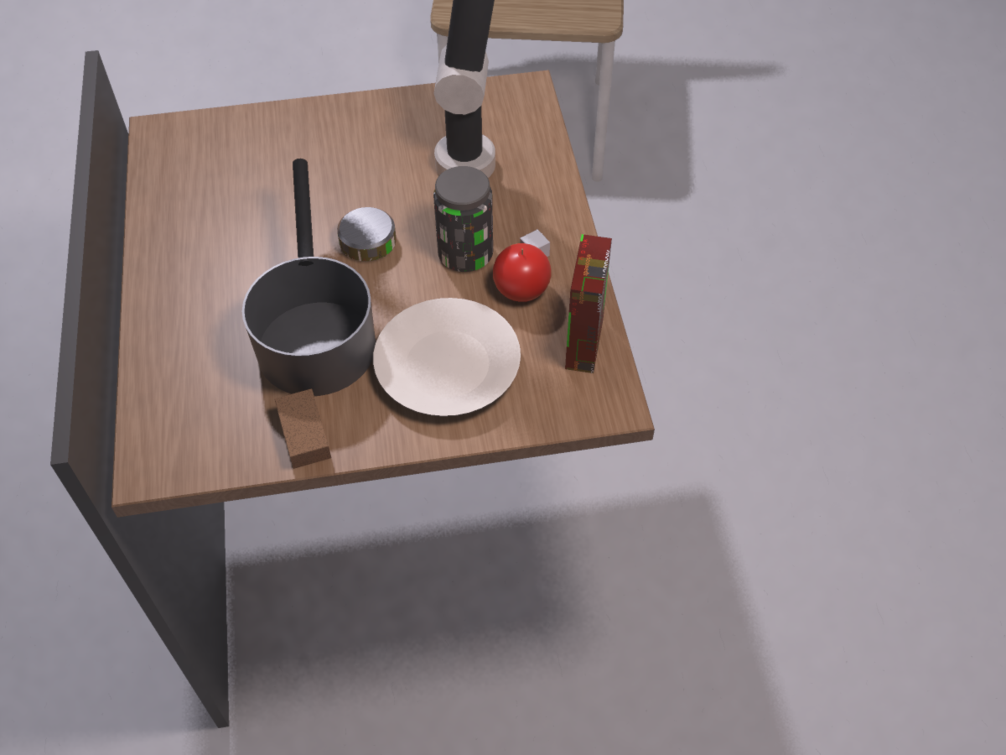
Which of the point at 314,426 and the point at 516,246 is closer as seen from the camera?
the point at 314,426

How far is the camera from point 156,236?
5.511 ft

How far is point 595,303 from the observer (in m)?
1.41

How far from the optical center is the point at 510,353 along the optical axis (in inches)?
59.99

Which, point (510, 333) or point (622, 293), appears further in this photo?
point (622, 293)

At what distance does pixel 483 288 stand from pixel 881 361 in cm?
127.7

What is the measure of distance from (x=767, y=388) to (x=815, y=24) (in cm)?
133.8

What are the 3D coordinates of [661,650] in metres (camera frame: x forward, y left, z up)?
(2.130, -0.304, -0.522)

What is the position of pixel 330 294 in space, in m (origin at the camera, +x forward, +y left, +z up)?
(1.581, 0.244, 0.118)

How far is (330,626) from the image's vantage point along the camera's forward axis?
2.16 meters

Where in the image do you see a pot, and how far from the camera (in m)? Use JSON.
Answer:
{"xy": [309, 314], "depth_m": 1.585}

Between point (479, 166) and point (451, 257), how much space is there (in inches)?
7.44

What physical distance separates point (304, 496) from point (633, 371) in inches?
40.60

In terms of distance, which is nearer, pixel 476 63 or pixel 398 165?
pixel 476 63

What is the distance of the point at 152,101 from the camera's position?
10.049 ft

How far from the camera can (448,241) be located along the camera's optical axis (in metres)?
1.58

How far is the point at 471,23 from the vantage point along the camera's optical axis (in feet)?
4.97

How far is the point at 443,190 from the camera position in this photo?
5.035ft

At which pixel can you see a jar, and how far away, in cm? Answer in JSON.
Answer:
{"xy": [464, 218], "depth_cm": 153.9}
